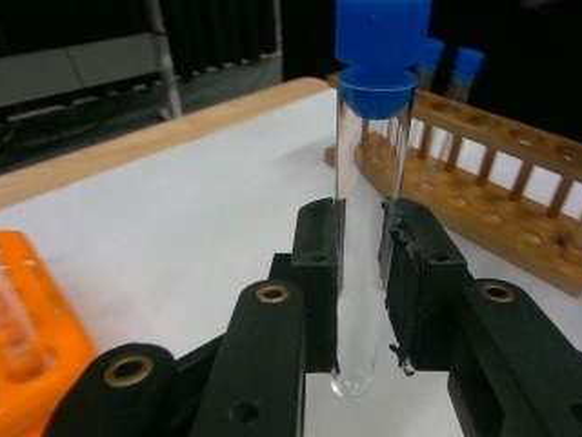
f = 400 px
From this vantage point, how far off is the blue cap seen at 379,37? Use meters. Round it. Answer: 0.06 meters
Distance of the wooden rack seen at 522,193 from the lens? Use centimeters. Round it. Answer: 31 centimeters
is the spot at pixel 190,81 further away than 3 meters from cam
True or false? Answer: False
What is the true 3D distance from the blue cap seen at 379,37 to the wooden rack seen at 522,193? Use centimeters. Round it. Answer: 31 centimeters
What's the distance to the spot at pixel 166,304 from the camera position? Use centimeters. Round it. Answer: 25 centimeters
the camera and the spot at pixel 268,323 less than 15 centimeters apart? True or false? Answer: True
